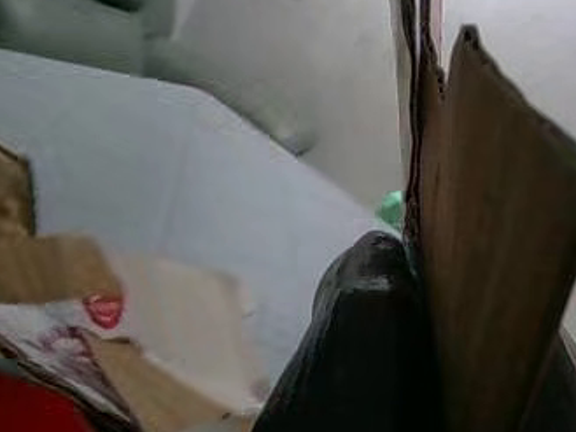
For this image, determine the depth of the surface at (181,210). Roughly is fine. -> 56 centimeters
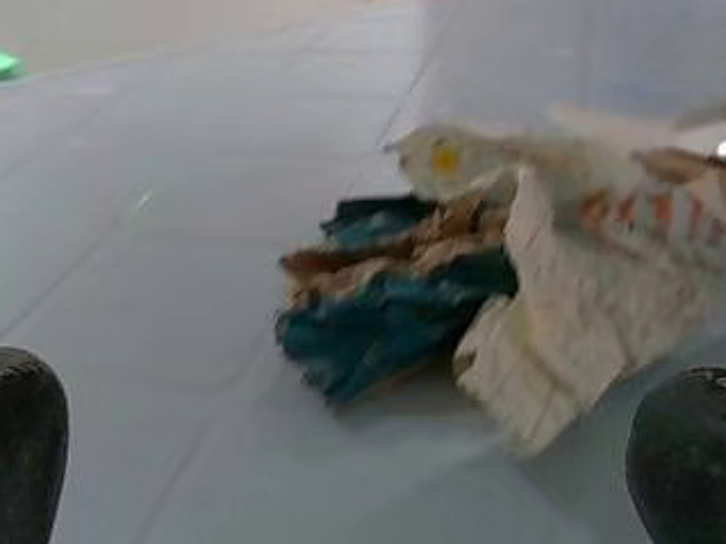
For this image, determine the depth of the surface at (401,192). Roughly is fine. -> 45 centimeters
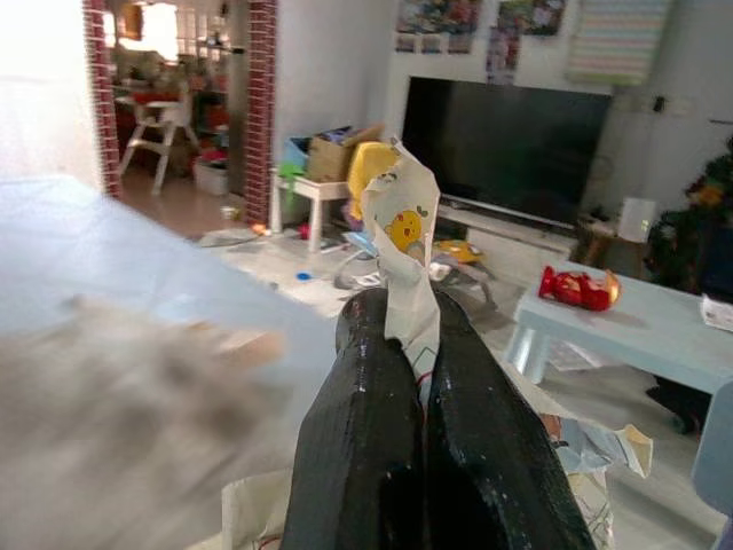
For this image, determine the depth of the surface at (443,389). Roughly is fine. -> 6 centimeters
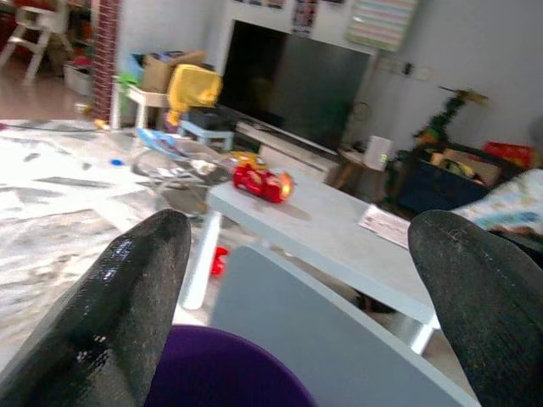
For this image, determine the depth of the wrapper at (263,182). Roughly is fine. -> 104 centimeters
